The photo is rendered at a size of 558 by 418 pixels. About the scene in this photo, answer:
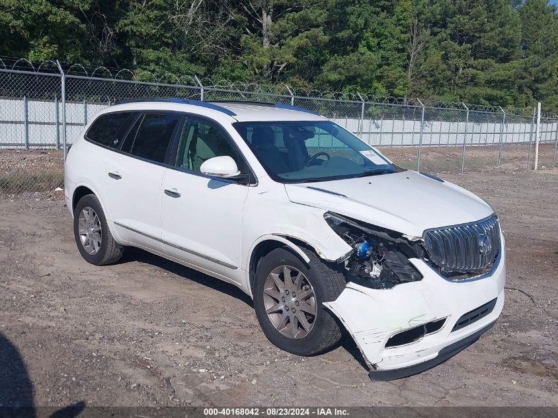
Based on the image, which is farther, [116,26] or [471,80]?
[471,80]

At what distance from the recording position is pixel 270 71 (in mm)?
34188

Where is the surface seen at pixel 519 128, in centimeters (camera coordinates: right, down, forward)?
(1557, -521, 3987)

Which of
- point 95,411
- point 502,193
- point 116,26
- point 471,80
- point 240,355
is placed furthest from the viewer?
point 471,80

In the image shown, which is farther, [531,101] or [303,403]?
[531,101]

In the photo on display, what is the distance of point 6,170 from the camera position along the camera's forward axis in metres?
16.1

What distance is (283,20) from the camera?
109 ft

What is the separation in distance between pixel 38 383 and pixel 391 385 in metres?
2.38

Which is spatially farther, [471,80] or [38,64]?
[471,80]

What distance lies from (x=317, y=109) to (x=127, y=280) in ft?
59.0

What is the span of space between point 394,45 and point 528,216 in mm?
38042

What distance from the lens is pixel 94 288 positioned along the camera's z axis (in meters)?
6.14

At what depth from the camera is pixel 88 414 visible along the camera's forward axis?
3715 mm

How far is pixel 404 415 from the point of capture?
12.8 ft

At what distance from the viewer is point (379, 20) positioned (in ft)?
149

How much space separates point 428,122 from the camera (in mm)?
31543

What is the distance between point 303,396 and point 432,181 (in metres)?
2.36

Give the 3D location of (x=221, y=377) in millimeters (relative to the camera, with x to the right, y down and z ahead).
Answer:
(-402, 1172, 4293)

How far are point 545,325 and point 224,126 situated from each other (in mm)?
3402

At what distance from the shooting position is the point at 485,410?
13.2 ft

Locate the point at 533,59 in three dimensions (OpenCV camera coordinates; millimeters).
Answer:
(25676, -15119, 62174)

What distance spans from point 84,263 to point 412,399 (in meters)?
4.27

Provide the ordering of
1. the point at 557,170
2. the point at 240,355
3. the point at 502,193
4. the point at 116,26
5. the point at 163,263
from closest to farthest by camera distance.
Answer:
1. the point at 240,355
2. the point at 163,263
3. the point at 502,193
4. the point at 557,170
5. the point at 116,26
